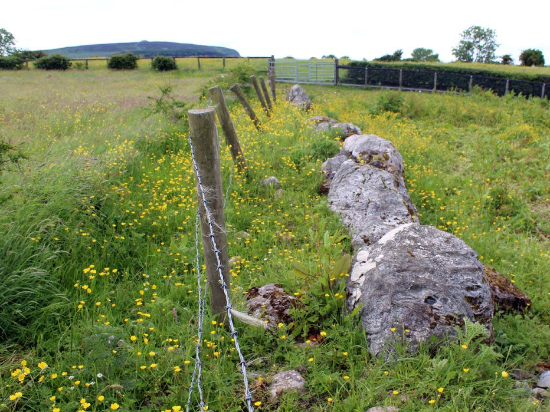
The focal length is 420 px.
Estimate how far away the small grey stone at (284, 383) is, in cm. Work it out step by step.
Edges: (269, 389), (304, 378)
Physical size ≈ 25.5 cm
Size in pixels = √((304 − 269)² + (389 − 378)²) = 37 px
Depth = focal length × physical size / size in pixels = 420 × 25.5 / 37 = 289.5 cm
